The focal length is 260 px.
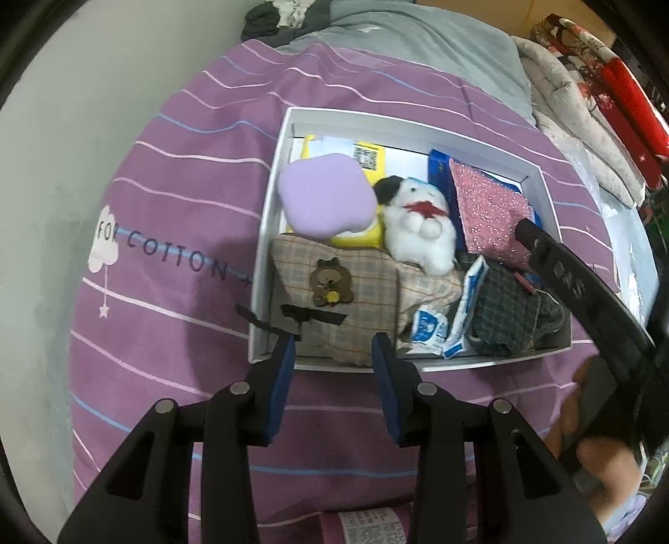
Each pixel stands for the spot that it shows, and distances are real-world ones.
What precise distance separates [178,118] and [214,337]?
21.2cm

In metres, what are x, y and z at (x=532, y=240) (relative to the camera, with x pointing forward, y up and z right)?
(0.142, 0.025, 0.144)

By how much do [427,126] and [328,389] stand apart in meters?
0.22

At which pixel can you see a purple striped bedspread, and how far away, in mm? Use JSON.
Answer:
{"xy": [176, 218], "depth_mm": 157}

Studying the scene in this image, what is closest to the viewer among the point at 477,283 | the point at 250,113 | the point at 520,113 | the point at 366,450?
the point at 366,450

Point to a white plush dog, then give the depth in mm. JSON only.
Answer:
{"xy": [422, 226], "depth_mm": 142}

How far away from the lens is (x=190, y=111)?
193 mm

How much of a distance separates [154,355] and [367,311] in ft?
0.45

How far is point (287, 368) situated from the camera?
98 millimetres

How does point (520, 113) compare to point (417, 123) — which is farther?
point (520, 113)

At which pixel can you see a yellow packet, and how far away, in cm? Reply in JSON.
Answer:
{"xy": [360, 239], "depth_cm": 17.3}

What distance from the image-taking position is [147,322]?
5.27 inches

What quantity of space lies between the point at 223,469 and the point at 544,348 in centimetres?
23.7

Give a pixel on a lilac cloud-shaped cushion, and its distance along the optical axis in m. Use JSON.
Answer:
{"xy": [326, 201], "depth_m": 0.160}

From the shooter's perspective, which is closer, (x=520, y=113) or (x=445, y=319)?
(x=445, y=319)

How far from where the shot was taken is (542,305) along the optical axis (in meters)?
0.15

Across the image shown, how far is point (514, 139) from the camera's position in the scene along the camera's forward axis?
23.3cm

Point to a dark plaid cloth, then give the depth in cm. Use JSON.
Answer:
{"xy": [506, 314], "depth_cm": 14.4}

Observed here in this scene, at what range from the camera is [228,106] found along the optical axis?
0.20 metres

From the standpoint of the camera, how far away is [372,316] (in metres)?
0.14

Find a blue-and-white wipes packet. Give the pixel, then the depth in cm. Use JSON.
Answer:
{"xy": [431, 327], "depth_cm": 15.1}

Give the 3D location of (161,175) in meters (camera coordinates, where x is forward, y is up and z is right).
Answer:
(0.164, 0.081, -0.137)

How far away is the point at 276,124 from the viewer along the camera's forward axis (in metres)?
0.19
